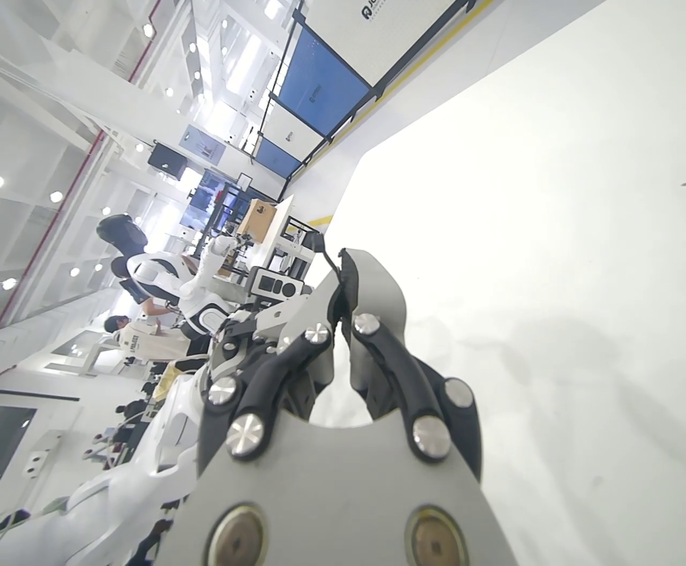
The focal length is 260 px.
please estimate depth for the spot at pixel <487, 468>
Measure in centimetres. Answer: 17.0
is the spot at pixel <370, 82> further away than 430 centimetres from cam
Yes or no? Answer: no
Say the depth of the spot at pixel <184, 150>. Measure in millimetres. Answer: 4721
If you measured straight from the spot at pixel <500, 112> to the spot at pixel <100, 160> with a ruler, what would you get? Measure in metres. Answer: 6.741
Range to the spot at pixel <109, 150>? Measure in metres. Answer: 4.642
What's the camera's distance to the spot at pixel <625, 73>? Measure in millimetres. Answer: 197
